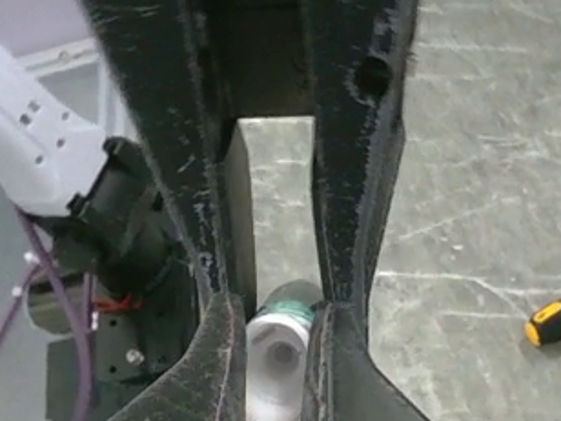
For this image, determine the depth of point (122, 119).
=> I'd estimate 76.8 centimetres.
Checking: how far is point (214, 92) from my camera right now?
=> Its depth is about 16.1 centimetres.
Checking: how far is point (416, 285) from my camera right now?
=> I'd say 60.1 centimetres.
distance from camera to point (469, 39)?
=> 71.6 centimetres, roughly.
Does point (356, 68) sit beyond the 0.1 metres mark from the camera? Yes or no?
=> Yes
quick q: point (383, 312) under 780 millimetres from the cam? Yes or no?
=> Yes
